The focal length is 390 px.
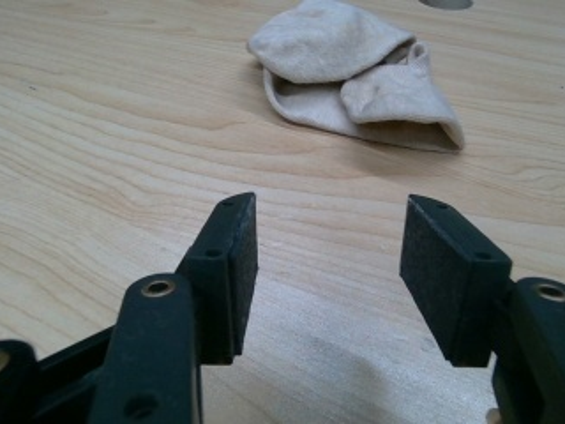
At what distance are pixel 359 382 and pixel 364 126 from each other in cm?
13.2

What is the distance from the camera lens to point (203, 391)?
0.391 ft

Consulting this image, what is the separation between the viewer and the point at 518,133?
204 mm

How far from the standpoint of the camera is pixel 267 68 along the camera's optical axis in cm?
20.9

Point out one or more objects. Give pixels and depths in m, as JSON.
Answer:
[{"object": "crumpled beige cloth", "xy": [359, 75], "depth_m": 0.216}]

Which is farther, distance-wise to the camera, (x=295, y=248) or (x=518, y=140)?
(x=518, y=140)

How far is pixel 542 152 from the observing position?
193 mm

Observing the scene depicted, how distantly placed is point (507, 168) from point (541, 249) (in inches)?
1.98

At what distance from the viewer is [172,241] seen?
16.0cm

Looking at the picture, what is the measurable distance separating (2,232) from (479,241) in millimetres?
181

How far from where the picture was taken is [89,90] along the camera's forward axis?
0.794 ft

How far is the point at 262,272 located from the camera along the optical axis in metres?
0.148

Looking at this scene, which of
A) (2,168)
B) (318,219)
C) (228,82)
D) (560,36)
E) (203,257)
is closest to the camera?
(203,257)

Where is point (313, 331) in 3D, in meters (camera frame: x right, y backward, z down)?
(0.011, -0.131, 0.041)

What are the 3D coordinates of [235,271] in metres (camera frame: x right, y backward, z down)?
(-0.009, -0.075, 0.011)

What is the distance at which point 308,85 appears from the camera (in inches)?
8.74

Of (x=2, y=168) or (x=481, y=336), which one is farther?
(x=2, y=168)

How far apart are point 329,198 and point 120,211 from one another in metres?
0.093
